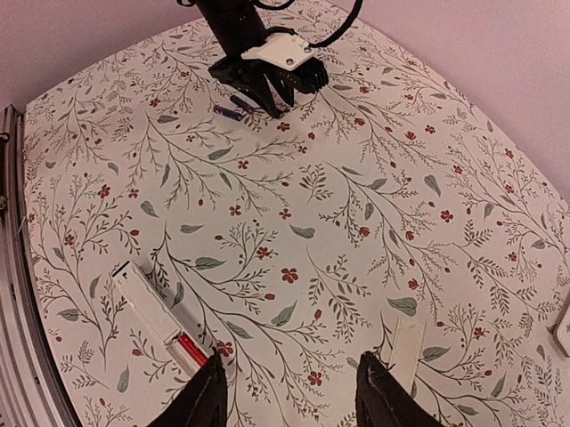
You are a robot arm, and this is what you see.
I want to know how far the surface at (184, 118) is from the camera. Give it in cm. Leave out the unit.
40
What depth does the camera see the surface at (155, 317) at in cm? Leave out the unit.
25
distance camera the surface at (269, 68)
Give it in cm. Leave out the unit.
33
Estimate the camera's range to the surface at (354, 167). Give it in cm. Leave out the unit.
36
